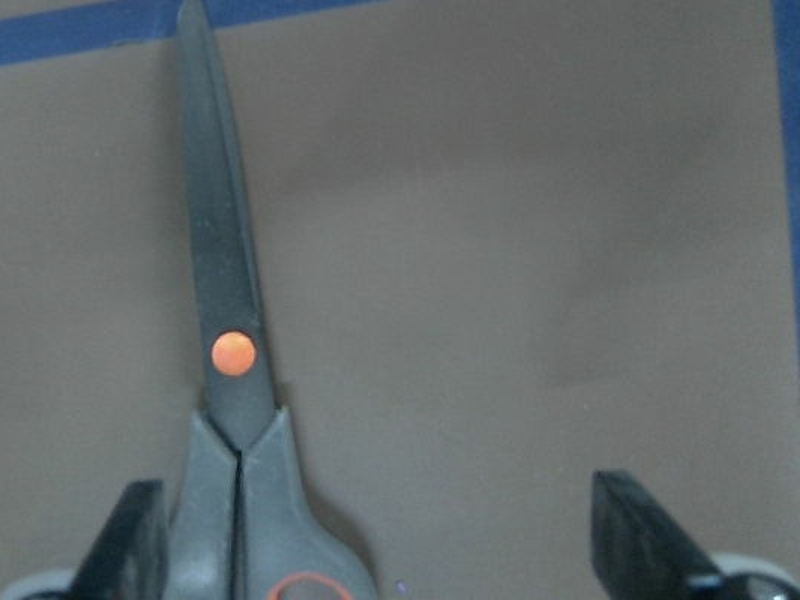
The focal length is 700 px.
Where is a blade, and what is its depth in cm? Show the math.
Position in the image: (240, 401)
Edge pixels: (191, 223), (248, 217)
Size in the image = √((248 − 191)² + (223 − 217)²) = 57 px
Actual size ≈ 1.3 cm
Distance = focal length × actual size / size in the image = 700 × 1.3 / 57 = 16.0 cm
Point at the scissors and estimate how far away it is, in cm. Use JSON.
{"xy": [248, 540], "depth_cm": 16.6}
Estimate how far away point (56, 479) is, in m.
0.17
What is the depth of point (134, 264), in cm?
16.5
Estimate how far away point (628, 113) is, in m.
0.16
